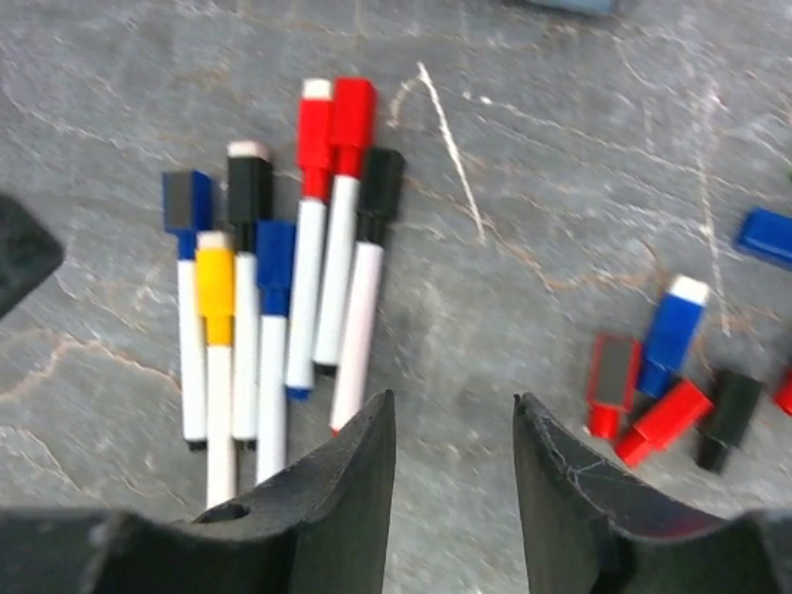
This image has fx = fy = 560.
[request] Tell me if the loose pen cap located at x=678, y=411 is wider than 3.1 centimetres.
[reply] no
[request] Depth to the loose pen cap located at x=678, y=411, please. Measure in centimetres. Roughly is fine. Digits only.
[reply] 18
